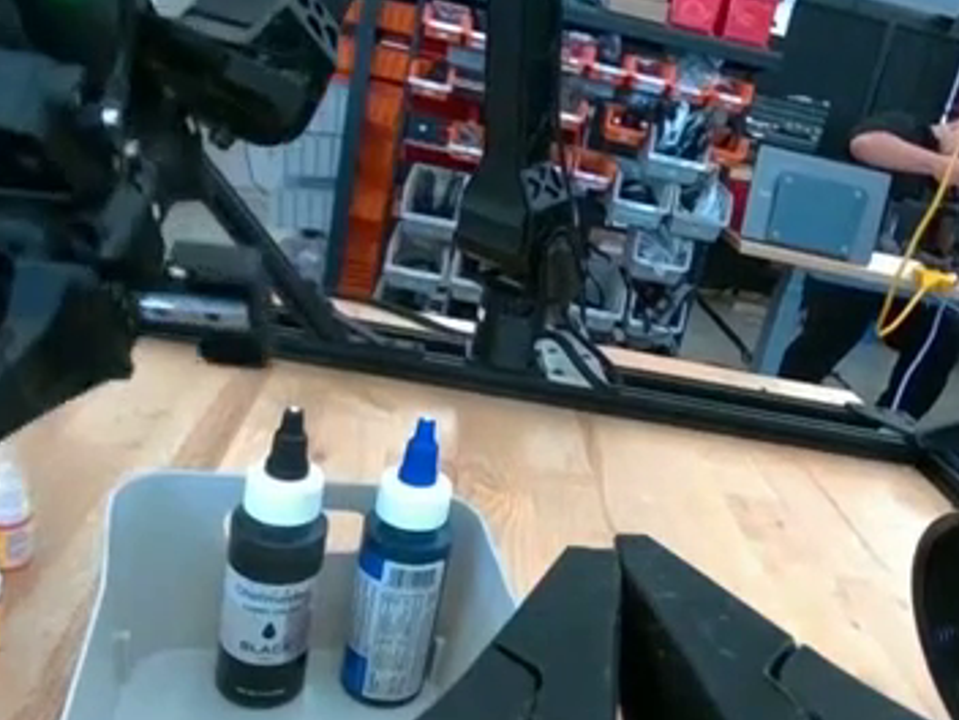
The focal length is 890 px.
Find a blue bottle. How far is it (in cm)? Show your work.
Pixel: (404, 549)
Opposite edges: (359, 553), (445, 569)
Size in pixels = √((445 - 359)² + (569 - 553)²) = 87 px
Real size ≈ 3.1 cm
Distance from the camera = focal length · real size / size in pixels = 890 · 3.1 / 87 = 31.7 cm
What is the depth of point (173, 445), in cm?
52.3
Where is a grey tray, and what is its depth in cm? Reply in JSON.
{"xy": [162, 598], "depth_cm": 29.8}
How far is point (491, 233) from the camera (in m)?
0.659
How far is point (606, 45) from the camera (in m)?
2.122
